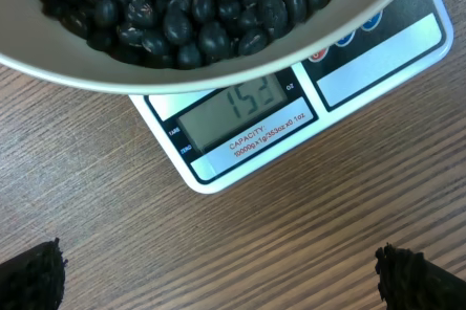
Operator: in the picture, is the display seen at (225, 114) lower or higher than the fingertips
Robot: higher
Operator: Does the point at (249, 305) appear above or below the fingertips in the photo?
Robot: below
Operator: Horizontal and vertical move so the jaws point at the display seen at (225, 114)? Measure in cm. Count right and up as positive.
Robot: -0.2, +1.2
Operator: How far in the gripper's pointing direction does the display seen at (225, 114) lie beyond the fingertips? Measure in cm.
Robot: 8.4
